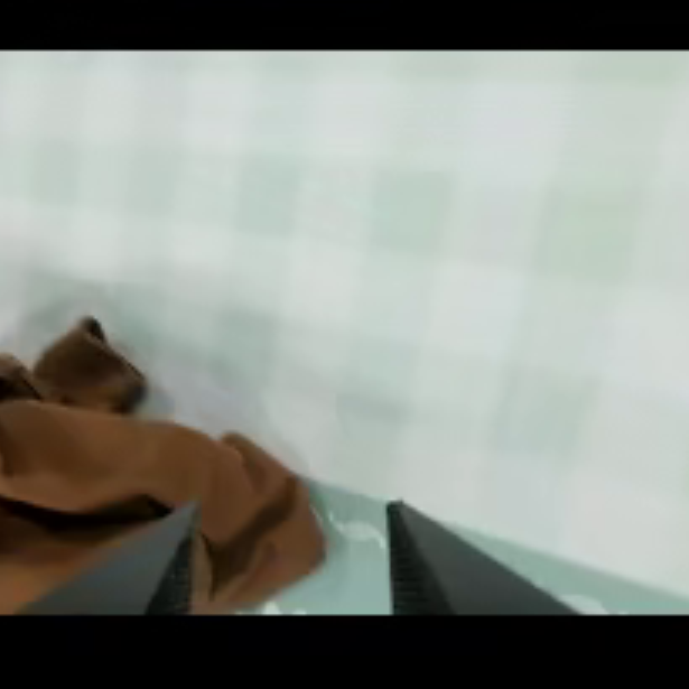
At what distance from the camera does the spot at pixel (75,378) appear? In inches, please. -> 17.1 in.
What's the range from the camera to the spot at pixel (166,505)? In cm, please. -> 36.7 cm from the camera.
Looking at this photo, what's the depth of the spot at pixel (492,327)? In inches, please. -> Close to 13.6 in.
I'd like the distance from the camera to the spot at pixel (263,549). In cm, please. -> The depth is 38.2 cm.
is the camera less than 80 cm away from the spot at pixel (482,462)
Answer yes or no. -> Yes
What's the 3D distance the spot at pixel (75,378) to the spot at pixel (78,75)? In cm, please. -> Straight line: 18.1 cm.
